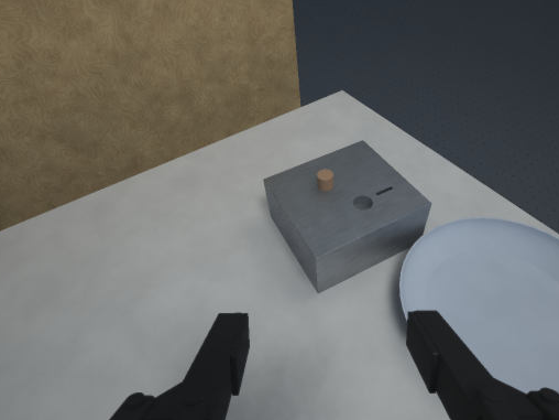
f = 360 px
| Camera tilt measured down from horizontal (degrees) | 47 |
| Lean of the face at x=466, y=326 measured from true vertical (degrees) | 90 |
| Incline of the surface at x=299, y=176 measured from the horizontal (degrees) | 0 |
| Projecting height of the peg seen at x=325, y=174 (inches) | 0.8 |
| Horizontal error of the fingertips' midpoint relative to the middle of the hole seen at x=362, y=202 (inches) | 9.6 |
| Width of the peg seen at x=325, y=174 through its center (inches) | 0.8 |
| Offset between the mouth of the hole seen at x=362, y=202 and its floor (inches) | 0.5 |
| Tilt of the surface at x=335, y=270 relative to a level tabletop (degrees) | 90 |
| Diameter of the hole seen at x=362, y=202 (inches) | 0.9 |
